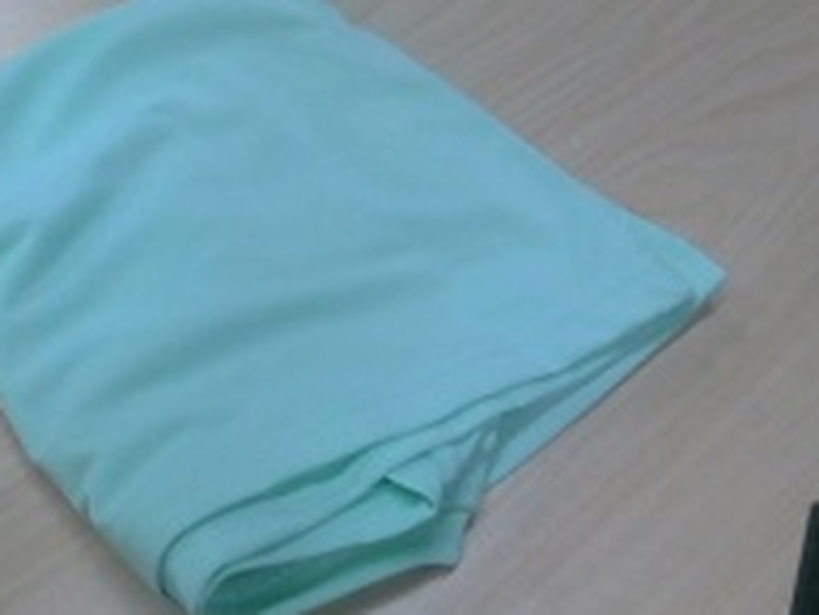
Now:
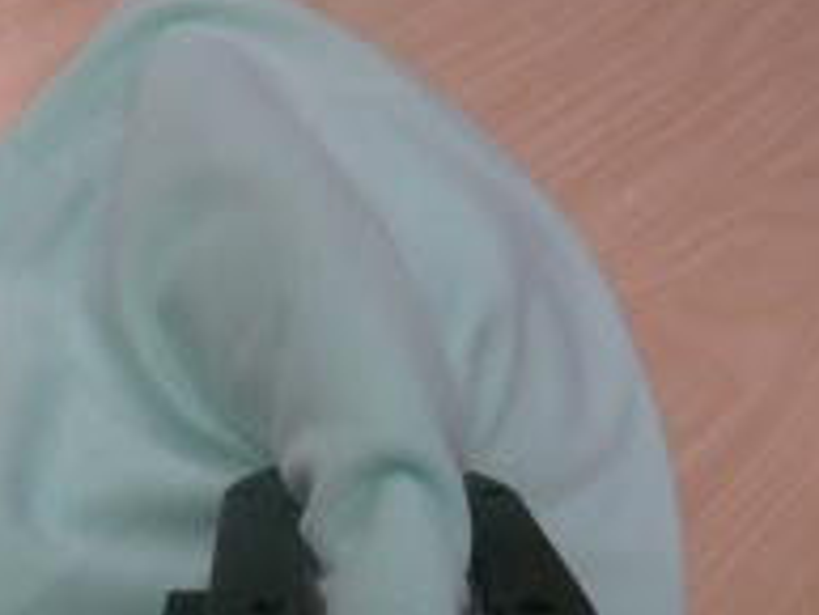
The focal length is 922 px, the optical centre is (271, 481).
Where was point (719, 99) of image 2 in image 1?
[649, 76]
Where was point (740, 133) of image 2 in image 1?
[665, 98]
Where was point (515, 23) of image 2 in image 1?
[489, 38]
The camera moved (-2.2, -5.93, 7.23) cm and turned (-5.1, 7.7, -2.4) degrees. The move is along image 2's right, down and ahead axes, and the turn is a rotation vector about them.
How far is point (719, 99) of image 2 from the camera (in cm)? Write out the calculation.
Same point in image 1: (649, 76)
Lens distortion: small
Corrected for the turn = (649, 76) rotated by (5.1, -7.7, 2.4) degrees = (542, 10)
Parallax in x = 542 - 719 = -177 px
Pixels from centre = 542 - 271 = 271 px
Depth = (focal length * move right - pixels from centre * move ahead) / parallax = (922 * (-2.2) - 271 * 7.23) / (-177) = (-2028.4 - 1959.33) / (-177) = -3987.73 / (-177) = 22.5 cm
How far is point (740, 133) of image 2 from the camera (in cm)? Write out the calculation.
Same point in image 1: (665, 98)
Lens distortion: small
Corrected for the turn = (665, 98) rotated by (5.1, -7.7, 2.4) degrees = (555, 34)
Parallax in x = 555 - 740 = -185 px
Pixels from centre = 555 - 271 = 284 px
Depth = (focal length * move right - pixels from centre * move ahead) / parallax = (922 * (-2.2) - 284 * 7.23) / (-185) = (-2028.4 - 2053.32) / (-185) = -4081.72 / (-185) = 22.1 cm
